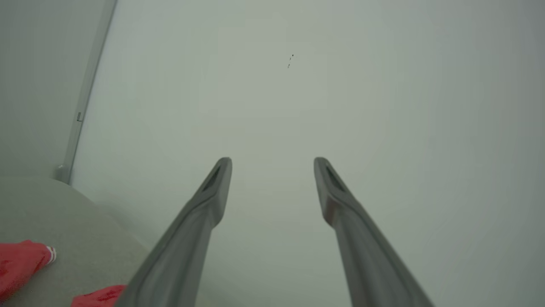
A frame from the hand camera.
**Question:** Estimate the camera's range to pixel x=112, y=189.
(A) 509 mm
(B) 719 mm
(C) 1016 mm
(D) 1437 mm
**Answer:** (B) 719 mm

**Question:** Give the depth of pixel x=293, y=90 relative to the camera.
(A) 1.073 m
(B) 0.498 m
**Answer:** (B) 0.498 m

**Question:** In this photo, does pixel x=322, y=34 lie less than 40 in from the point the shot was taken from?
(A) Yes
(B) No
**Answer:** (A) Yes

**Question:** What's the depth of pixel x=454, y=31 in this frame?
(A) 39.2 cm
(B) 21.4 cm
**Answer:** (A) 39.2 cm

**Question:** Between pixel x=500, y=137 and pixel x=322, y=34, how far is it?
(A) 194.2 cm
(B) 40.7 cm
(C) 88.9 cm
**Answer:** (B) 40.7 cm

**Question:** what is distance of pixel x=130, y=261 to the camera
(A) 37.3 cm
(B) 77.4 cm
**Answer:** (A) 37.3 cm

